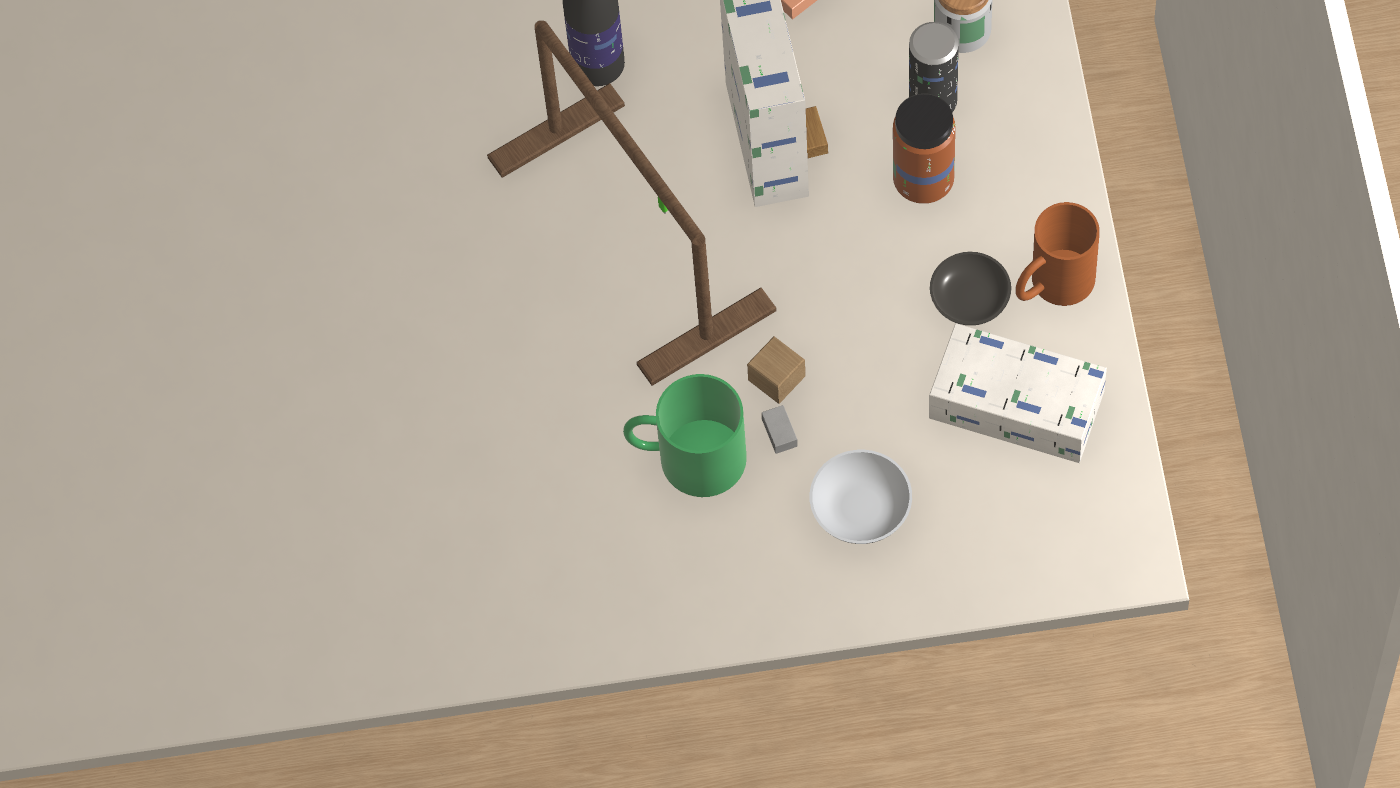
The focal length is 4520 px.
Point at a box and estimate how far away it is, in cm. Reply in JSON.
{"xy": [765, 99], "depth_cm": 473.2}
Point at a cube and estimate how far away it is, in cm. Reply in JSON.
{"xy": [776, 370], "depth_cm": 479.0}
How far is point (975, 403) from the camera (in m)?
4.746
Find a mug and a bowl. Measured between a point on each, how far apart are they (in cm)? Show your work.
Mug: at (697, 435), depth ≈ 480.5 cm
Bowl: at (860, 496), depth ≈ 476.7 cm
Difference across the image ≈ 18.4 cm
Depth difference = 480.5 - 476.7 = 3.8 cm
Straight-line distance = √(difference across the image² + depth difference²) = √(18.4² + 3.8²) = 18.8 cm
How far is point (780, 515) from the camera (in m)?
4.766
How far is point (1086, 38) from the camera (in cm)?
598.9
